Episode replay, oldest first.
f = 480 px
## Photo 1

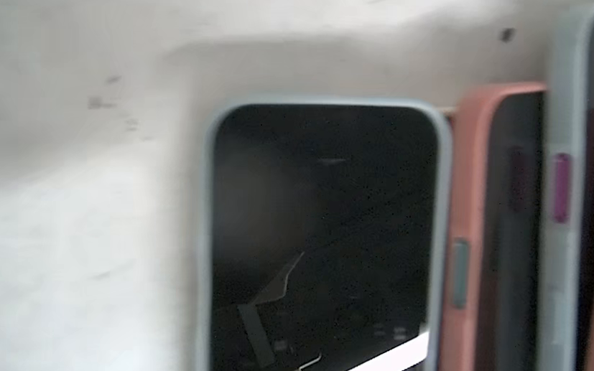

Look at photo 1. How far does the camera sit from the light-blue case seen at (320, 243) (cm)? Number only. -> 14.0
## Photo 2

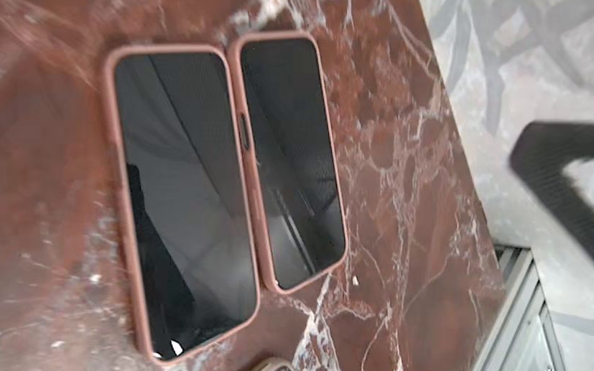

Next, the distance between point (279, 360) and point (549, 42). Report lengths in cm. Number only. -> 36.8
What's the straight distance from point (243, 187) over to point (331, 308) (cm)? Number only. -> 11.9
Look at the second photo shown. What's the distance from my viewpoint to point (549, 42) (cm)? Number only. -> 46.0
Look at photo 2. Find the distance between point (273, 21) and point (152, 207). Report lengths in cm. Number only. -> 14.2
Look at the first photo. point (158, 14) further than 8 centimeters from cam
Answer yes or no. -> Yes
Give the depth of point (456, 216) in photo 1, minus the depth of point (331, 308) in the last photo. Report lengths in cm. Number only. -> -21.0
